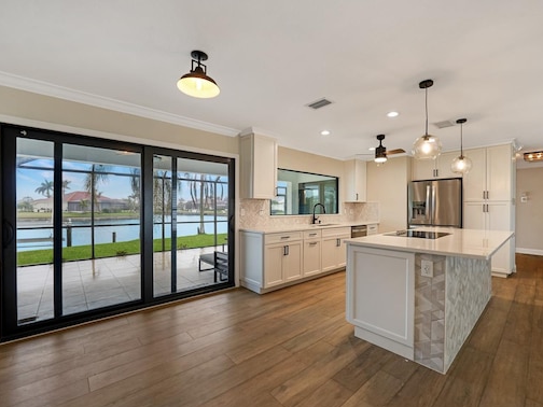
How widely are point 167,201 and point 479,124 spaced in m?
4.50

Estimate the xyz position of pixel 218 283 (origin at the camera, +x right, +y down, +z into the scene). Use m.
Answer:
(-0.79, 1.24, 3.90)

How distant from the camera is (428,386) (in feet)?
5.47

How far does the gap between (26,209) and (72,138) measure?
841mm

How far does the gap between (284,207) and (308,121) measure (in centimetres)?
182

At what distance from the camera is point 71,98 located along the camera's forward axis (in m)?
2.88

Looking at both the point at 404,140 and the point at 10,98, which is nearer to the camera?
the point at 10,98

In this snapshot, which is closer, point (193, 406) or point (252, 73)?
point (193, 406)

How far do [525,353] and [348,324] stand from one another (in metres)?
1.51

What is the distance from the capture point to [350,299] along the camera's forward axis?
239cm

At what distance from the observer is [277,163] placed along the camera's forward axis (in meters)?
4.48

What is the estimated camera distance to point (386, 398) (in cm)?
158

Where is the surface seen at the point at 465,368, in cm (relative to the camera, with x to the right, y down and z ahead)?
(154, 131, 182)

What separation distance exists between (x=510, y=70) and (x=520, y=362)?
246 centimetres

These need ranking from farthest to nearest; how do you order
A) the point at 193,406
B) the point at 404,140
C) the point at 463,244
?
the point at 404,140, the point at 463,244, the point at 193,406

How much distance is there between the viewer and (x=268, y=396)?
166 cm

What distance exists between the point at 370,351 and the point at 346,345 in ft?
0.70

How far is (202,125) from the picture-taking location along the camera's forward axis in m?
3.72

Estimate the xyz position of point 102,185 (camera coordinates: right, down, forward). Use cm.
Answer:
(-194, -20, 311)

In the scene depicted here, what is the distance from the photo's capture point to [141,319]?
2.95 m

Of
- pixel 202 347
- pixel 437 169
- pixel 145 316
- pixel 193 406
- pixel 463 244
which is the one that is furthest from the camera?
pixel 437 169

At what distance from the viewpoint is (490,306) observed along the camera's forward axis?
2.95 m

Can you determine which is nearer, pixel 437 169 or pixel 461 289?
pixel 461 289
